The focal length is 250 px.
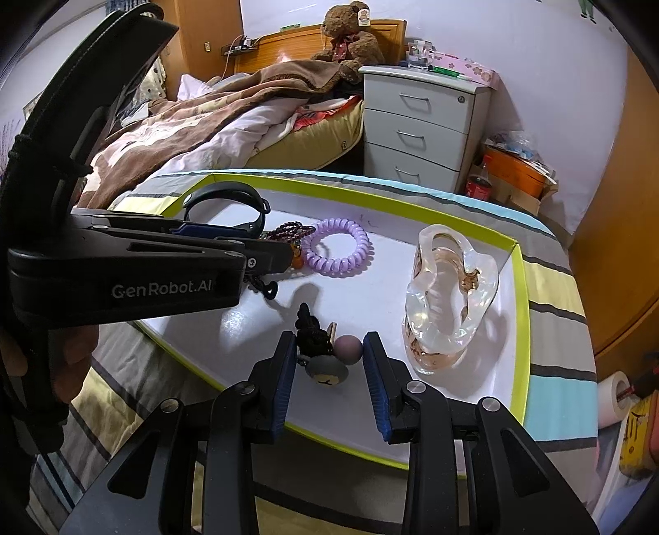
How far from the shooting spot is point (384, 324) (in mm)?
145

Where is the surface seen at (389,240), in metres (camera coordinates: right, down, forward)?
(0.047, -0.027, 0.187)

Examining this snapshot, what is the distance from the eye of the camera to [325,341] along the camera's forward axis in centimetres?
11.4

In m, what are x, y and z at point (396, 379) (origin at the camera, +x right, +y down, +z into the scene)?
(0.025, 0.037, 0.083)

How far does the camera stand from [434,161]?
0.75 m

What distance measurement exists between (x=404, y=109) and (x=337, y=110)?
0.784 ft

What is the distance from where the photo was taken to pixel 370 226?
0.19 metres

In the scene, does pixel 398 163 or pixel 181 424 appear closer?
pixel 181 424

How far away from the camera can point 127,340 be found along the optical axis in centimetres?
14.3

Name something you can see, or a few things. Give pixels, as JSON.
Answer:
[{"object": "dark bead bracelet", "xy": [288, 231]}, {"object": "purple coil hair tie", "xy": [340, 247]}, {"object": "black fitness band", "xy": [228, 194]}]

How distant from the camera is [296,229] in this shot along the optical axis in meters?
0.18

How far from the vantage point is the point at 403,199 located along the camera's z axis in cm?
22.2

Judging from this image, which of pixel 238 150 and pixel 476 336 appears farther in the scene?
pixel 238 150

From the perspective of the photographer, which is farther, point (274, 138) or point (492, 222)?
point (274, 138)

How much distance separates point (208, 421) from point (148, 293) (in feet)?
0.14

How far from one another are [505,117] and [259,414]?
1277 mm

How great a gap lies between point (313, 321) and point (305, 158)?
0.74 meters

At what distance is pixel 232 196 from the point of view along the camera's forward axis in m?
0.16
